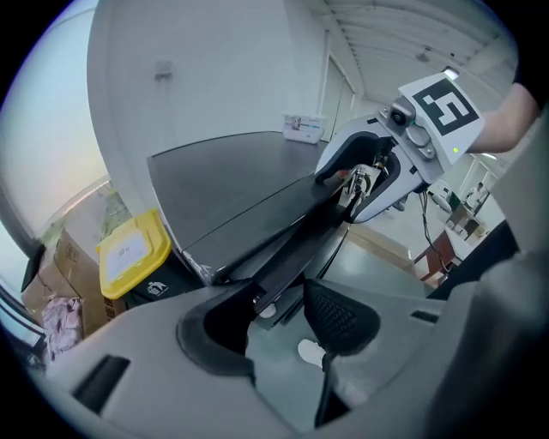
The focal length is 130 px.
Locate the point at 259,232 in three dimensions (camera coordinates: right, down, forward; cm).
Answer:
(-1.3, 1.1, 9.6)

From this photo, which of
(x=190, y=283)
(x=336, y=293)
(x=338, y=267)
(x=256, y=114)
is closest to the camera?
(x=336, y=293)

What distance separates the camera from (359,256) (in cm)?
121.4

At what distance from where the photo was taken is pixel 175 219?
0.337ft

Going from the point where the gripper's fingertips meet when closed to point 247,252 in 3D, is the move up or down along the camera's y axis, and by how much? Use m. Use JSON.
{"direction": "up", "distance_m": 0.030}

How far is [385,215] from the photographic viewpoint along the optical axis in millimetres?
1536

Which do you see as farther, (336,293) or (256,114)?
(256,114)

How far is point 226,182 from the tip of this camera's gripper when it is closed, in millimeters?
116

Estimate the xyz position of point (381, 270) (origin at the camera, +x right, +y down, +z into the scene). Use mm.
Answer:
(1099, 557, 1081)

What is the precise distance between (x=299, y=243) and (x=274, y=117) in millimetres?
1322

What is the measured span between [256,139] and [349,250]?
1385mm

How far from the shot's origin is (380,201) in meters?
0.12

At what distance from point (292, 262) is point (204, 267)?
0.212 ft

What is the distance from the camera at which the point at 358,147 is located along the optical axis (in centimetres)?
14.3

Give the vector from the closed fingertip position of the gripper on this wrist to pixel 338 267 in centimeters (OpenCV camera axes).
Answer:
(57.6, 42.3, 99.7)

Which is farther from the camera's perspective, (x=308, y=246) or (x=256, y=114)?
(x=256, y=114)

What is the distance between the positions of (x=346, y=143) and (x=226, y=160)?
16.6 centimetres

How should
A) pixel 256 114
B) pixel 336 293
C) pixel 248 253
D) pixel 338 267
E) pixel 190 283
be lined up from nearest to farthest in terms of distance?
pixel 336 293 < pixel 248 253 < pixel 190 283 < pixel 256 114 < pixel 338 267

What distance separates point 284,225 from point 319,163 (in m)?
0.10

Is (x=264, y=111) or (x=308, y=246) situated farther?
(x=264, y=111)

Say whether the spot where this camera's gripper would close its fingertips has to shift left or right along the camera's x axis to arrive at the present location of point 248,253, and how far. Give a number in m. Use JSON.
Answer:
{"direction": "left", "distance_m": 0.027}

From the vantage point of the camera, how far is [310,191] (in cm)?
12.9

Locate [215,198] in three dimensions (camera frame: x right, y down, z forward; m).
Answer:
(-0.059, -0.019, 0.119)

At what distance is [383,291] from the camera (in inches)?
35.57

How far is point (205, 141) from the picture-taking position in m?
0.39

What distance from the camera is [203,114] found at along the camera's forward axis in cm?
58.4

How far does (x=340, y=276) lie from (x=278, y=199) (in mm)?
1221
